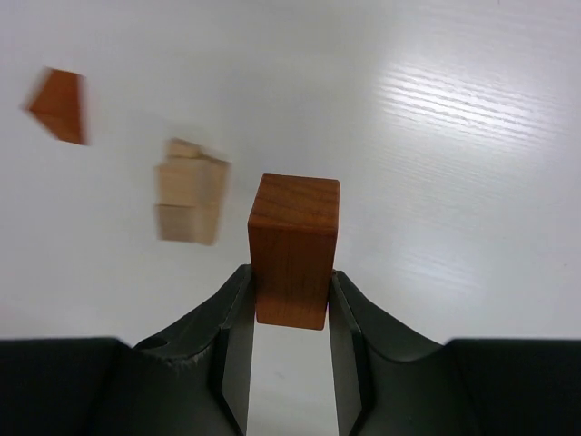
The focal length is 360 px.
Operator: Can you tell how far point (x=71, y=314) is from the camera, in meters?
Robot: 0.40 m.
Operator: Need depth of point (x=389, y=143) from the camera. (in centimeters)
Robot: 27 cm.
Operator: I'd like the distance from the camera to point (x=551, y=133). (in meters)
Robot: 0.25 m.
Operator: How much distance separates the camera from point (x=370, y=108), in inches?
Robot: 10 in.
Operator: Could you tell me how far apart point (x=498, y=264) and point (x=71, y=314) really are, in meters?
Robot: 0.44 m.
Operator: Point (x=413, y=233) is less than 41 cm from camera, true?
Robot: Yes.
